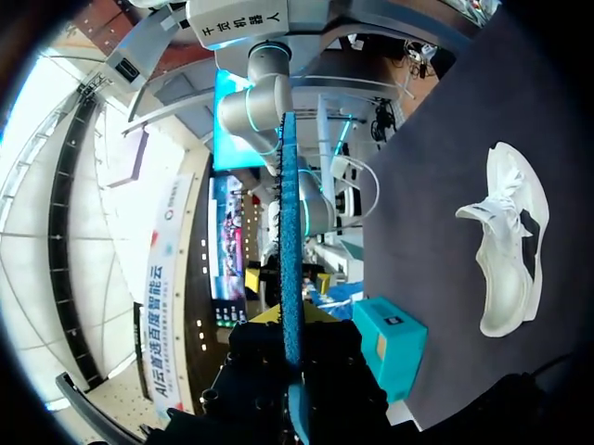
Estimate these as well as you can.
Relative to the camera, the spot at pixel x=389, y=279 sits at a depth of 0.7 m.
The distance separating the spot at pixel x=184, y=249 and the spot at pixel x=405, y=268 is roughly 5.7 m.
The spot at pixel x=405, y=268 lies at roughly 0.6 m from the camera.
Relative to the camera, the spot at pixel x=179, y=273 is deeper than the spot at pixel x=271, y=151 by 4.3 m.
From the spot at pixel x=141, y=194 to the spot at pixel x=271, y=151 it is 5.6 m.
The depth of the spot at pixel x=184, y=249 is 5.0 m.
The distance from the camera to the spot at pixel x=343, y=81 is 1.5 m.
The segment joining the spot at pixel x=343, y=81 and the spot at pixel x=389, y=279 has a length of 1.8 m.
